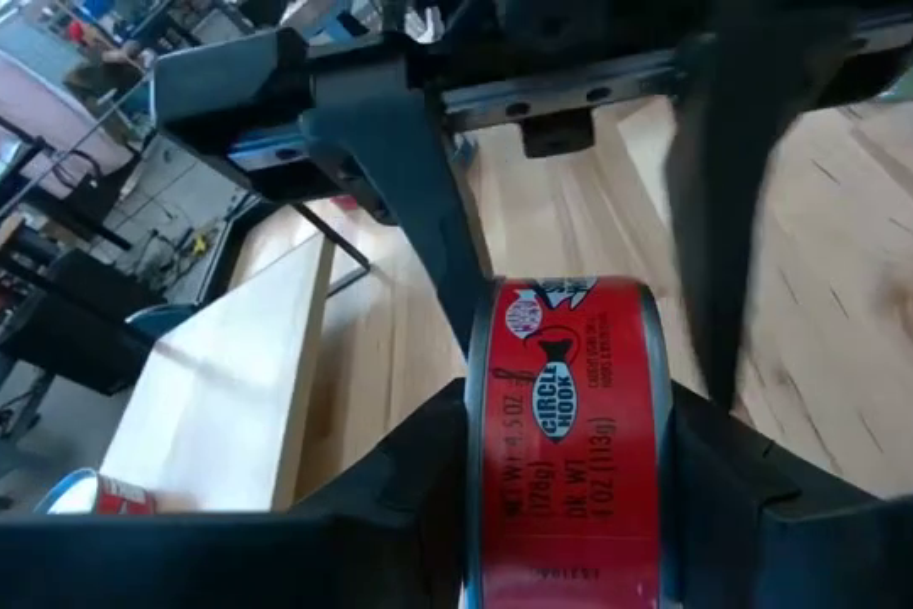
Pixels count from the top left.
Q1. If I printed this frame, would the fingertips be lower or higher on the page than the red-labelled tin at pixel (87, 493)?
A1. Higher

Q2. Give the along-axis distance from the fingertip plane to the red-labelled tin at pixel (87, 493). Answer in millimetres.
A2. About 141 millimeters

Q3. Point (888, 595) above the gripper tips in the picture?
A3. No

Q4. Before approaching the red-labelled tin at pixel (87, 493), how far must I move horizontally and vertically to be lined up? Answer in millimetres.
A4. 236 millimeters to the left / 136 millimeters down

